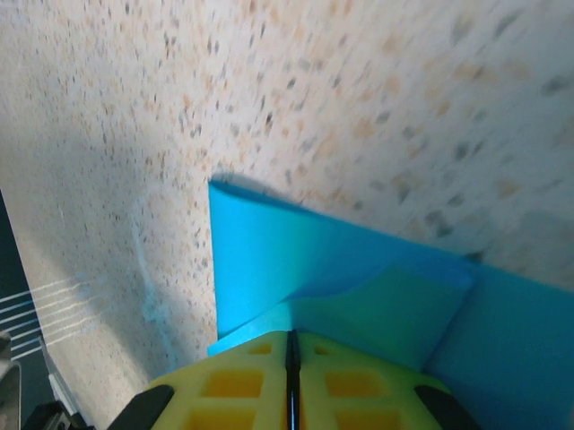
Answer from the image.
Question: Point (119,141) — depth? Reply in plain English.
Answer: Approximately 14.9 cm.

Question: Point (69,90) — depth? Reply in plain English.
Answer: Approximately 18.0 cm.

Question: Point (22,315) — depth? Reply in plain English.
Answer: Approximately 59.1 cm.

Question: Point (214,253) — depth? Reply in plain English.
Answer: Approximately 11.2 cm.

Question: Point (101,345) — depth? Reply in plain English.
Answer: Approximately 27.5 cm.

